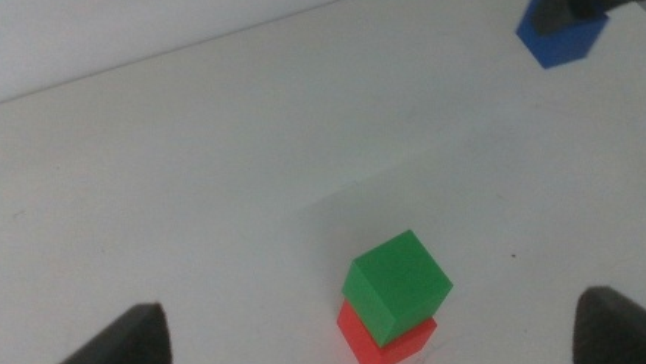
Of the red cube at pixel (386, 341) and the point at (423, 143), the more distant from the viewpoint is the point at (423, 143).
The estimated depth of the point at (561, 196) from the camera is 62.5 centimetres.
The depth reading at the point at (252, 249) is 57.3 centimetres.
